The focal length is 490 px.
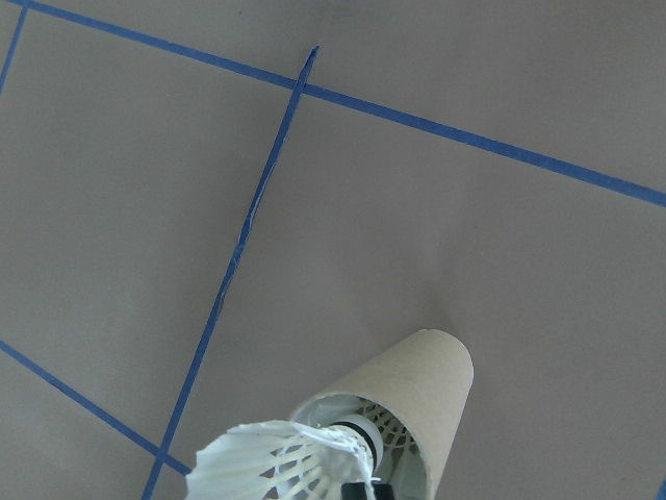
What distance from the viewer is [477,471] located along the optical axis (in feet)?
1.298

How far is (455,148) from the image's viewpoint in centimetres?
41.3

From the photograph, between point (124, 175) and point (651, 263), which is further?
point (124, 175)

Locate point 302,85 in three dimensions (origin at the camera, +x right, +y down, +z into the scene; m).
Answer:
(-0.029, -0.164, 0.464)

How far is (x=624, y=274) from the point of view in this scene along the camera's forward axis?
0.366 m

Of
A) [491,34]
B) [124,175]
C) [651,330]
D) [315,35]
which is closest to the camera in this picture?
[651,330]

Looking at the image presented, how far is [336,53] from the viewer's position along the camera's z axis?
0.453 metres

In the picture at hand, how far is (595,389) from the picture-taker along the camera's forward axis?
369mm

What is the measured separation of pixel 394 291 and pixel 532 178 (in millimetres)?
144

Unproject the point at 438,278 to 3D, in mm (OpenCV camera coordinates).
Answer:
(89, 16, 413)

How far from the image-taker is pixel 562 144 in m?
0.385

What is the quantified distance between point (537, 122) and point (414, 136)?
0.323 ft

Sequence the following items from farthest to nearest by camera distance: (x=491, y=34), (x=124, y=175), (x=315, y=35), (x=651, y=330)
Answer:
(x=124, y=175)
(x=315, y=35)
(x=491, y=34)
(x=651, y=330)

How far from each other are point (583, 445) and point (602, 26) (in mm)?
322

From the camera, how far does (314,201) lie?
0.454m

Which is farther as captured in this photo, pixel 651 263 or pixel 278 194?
pixel 278 194

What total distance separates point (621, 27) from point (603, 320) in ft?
0.736

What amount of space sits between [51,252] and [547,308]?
0.527 metres

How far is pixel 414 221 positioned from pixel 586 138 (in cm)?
14.6

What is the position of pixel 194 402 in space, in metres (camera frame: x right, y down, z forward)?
(-0.138, 0.143, 0.490)

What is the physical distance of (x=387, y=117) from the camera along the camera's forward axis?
0.434 m

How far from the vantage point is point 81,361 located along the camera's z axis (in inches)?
21.34

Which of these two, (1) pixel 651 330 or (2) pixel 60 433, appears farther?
(2) pixel 60 433
